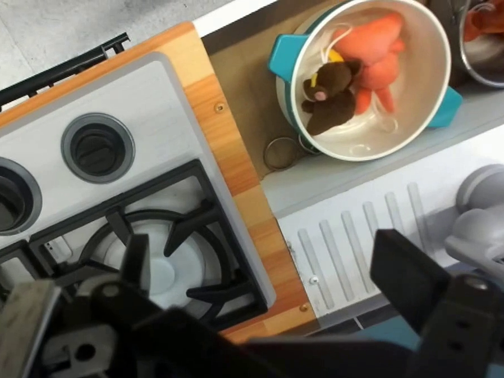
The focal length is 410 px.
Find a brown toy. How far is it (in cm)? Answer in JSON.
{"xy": [328, 103], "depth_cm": 34.3}
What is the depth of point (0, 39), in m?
0.796
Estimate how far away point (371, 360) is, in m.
0.089
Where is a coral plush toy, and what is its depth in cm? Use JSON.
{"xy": [371, 45], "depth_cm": 32.6}
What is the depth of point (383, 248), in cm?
15.4
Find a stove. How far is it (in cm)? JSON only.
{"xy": [19, 211], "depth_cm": 28.4}
